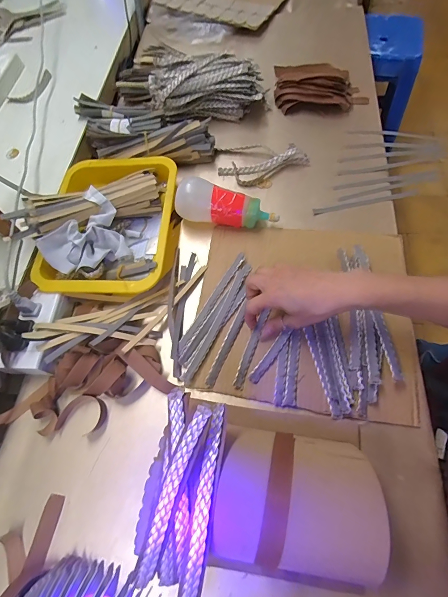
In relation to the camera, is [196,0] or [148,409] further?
[196,0]

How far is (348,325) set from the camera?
0.414 meters

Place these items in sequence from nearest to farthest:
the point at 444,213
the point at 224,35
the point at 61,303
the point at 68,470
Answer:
the point at 68,470, the point at 61,303, the point at 224,35, the point at 444,213

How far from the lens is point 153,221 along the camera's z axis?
52.6cm

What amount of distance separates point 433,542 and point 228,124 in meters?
0.683

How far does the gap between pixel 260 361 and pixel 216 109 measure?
479 millimetres

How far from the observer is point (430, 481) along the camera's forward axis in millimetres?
350

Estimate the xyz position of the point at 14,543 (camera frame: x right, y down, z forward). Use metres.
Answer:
(-0.234, 0.275, 0.357)

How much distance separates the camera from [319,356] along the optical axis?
40.5cm

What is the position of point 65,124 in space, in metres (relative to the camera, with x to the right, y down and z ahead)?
(-0.303, -0.334, 0.609)

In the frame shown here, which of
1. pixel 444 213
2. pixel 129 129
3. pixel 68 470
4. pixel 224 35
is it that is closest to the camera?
pixel 68 470

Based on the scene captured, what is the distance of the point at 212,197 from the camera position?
0.473 metres

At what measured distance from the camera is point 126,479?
385 millimetres

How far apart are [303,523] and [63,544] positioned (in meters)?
0.277

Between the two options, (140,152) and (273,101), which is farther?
(273,101)

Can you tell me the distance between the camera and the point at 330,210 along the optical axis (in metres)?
0.510

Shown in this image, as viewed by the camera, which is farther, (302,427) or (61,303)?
(61,303)

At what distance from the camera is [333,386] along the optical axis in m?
0.385

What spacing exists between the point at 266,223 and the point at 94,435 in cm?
38.2

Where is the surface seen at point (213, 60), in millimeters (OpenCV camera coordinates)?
(-18, -424, 566)

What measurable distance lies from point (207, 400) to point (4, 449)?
0.860 ft

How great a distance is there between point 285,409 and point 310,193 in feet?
1.132

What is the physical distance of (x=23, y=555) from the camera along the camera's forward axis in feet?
1.149
